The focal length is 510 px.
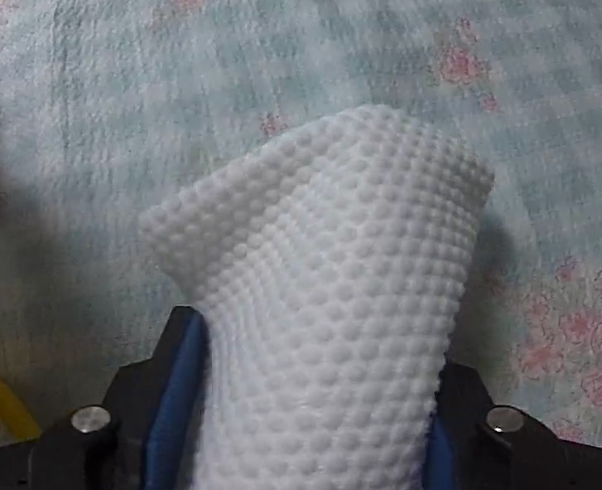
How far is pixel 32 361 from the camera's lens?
0.123m

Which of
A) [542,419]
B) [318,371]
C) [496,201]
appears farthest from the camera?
[496,201]

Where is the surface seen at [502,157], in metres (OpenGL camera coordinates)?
(0.062, 0.026, -0.145)

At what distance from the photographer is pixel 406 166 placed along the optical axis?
0.352ft

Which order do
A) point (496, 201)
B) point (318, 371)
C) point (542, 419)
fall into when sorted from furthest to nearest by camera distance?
point (496, 201), point (542, 419), point (318, 371)

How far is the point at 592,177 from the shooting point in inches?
5.64

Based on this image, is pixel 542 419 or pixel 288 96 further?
pixel 288 96

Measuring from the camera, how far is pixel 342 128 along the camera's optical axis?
11.2 cm

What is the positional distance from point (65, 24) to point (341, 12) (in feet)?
0.341

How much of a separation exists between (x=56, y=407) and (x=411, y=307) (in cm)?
9.3

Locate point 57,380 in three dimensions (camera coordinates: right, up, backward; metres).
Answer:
(-0.064, -0.037, -0.121)

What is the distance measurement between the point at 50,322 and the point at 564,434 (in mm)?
143

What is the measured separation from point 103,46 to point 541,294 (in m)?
0.163

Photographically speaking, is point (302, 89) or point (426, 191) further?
point (302, 89)

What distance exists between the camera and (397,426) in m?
0.085

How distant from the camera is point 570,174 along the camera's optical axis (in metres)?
0.144

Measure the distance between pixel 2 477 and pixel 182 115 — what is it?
115 millimetres

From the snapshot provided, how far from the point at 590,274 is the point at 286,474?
10.6cm

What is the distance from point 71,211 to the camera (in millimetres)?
139

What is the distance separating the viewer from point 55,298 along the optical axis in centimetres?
12.9

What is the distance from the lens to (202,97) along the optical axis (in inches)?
6.01

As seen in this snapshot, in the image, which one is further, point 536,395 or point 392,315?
point 536,395

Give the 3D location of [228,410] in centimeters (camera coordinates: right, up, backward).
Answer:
(-1.3, -3.1, -9.1)
